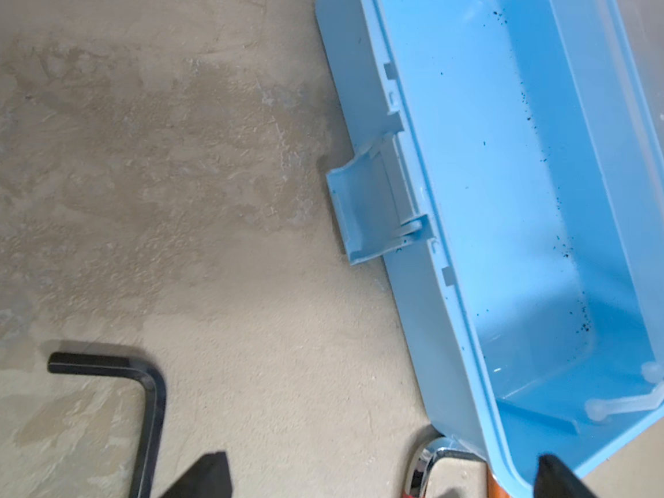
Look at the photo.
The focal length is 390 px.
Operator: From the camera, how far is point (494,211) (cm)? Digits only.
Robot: 24.3
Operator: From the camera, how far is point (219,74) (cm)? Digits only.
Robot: 21.2
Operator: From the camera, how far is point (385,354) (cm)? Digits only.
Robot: 21.2
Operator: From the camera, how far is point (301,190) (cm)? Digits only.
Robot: 21.4
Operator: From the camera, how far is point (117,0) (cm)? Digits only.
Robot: 20.5
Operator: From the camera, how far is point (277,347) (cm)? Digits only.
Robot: 19.9
